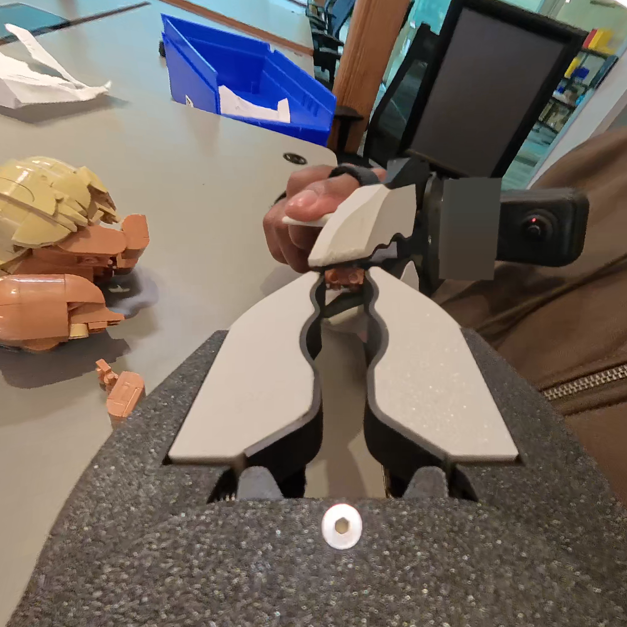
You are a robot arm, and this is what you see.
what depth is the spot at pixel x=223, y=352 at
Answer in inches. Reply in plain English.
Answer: Relative to the camera, the spot at pixel x=223, y=352 sits at a depth of 3.6 inches.
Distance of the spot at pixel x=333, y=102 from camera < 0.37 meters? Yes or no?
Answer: No.
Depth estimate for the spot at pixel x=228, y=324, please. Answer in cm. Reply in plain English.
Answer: Along the camera's viewing axis, the spot at pixel x=228, y=324 is 24.6 centimeters out.
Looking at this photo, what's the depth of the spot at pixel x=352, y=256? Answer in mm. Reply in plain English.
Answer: The camera sees the spot at pixel x=352, y=256 at a depth of 127 millimeters.
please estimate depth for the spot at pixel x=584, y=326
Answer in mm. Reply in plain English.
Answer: Seen from the camera, the spot at pixel x=584, y=326 lies at a depth of 173 millimeters.
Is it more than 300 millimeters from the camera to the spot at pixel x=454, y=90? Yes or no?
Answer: Yes.
